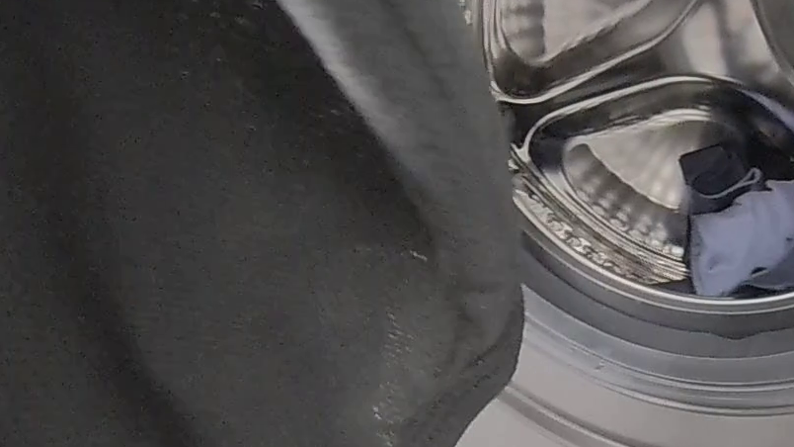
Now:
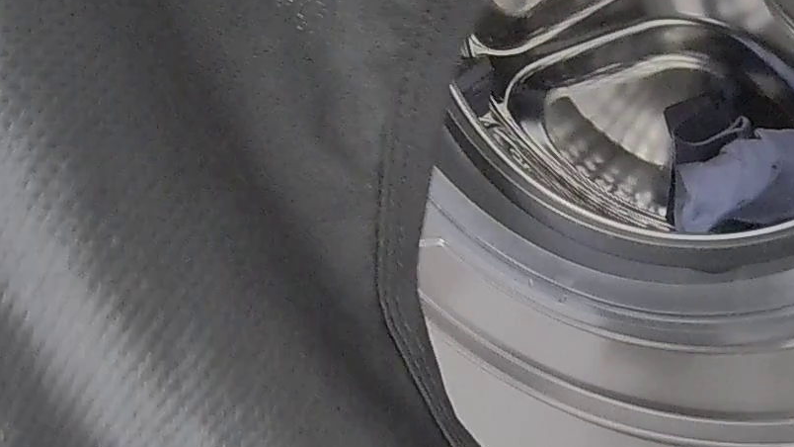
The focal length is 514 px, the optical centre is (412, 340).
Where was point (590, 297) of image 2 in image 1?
[622, 365]
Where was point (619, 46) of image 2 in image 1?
[636, 99]
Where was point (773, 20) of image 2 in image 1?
[782, 74]
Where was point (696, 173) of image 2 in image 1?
[711, 224]
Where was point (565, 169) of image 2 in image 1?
[584, 212]
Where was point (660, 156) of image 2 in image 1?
[673, 197]
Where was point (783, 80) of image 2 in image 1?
[791, 131]
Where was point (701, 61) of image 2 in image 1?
[714, 114]
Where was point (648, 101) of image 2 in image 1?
[661, 143]
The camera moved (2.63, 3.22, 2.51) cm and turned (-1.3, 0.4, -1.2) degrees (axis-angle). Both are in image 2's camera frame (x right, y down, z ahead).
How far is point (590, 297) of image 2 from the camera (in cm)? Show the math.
In image 1: (622, 365)
Lens distortion: too large to triangulate
Depth by eye ≈ 25.5 cm
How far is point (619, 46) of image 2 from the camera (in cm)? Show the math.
In image 1: (636, 99)
Lens distortion: too large to triangulate
Depth by eye ≈ 42.4 cm
